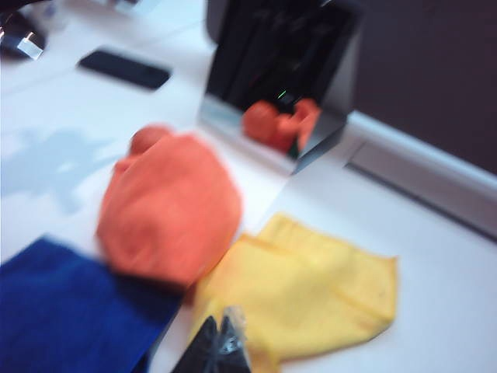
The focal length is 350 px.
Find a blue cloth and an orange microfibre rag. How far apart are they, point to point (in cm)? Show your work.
Blue cloth: at (74, 318), depth ≈ 32.4 cm
Orange microfibre rag: at (172, 207), depth ≈ 36.2 cm
Gap across the image ≈ 12.6 cm
Depth gap = 36.2 − 32.4 = 3.8 cm
Straight-line distance = √(gap across the image² + depth gap²) = √(12.6² + 3.8²) = 13.2 cm
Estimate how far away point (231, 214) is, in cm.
40.5
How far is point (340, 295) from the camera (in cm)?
39.3
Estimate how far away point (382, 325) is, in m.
0.376
